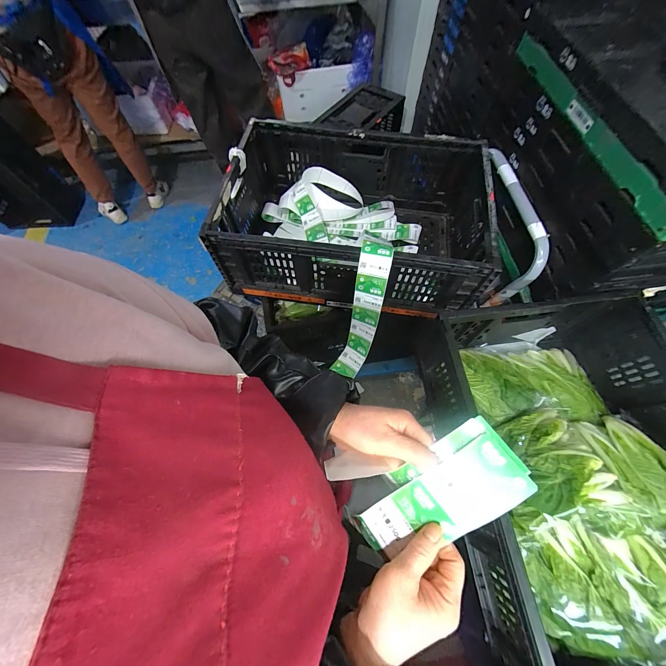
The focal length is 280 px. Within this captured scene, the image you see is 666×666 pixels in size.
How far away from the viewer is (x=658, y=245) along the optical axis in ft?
1.437

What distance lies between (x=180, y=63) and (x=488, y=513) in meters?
1.680

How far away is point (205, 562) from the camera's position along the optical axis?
0.542 ft

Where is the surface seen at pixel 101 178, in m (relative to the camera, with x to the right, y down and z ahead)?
(-1.190, -0.791, 1.451)

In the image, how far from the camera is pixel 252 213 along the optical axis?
77.5cm

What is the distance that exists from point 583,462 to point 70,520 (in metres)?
0.649

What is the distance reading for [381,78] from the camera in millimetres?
1505

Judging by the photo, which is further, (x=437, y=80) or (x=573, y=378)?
(x=437, y=80)

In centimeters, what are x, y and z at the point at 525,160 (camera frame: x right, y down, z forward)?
(46.5, -41.7, 68.2)

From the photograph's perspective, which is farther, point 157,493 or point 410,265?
point 410,265

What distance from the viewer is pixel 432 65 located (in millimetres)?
1117

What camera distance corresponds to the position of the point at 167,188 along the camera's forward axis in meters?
1.683

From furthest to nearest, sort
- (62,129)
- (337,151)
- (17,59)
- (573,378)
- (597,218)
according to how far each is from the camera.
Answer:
(62,129)
(17,59)
(337,151)
(573,378)
(597,218)

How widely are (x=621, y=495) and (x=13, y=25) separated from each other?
79.12 inches

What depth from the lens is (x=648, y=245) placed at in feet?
1.461

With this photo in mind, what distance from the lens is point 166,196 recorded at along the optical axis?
1666mm

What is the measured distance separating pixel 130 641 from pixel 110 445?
9.0cm

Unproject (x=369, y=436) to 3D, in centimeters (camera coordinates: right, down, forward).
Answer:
(3.6, 10.2, 27.9)

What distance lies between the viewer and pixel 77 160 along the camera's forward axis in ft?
4.528

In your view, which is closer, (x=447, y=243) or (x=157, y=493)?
(x=157, y=493)

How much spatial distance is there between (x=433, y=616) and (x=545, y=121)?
865 millimetres

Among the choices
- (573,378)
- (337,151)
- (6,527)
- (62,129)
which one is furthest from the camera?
(62,129)

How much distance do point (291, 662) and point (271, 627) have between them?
0.071 feet
